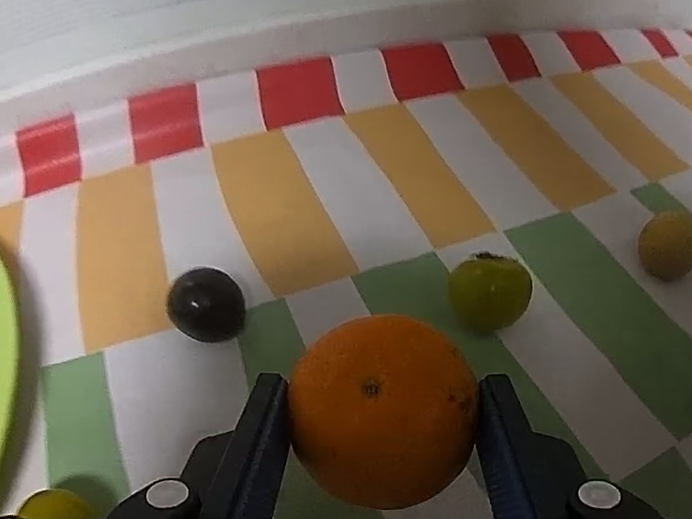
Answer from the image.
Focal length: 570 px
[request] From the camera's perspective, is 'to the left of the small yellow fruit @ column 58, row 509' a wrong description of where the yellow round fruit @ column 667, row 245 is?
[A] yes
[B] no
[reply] A
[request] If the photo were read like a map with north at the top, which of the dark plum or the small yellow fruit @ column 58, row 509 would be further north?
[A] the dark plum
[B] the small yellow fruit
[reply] A
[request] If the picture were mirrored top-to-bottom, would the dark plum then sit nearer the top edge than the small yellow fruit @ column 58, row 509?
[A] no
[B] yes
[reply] A
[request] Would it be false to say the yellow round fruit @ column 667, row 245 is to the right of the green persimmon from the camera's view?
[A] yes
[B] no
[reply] B
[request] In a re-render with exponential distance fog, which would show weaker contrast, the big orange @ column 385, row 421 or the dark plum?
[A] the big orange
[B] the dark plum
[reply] B
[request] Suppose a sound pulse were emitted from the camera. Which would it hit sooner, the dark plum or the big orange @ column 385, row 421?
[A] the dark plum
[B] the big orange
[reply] B
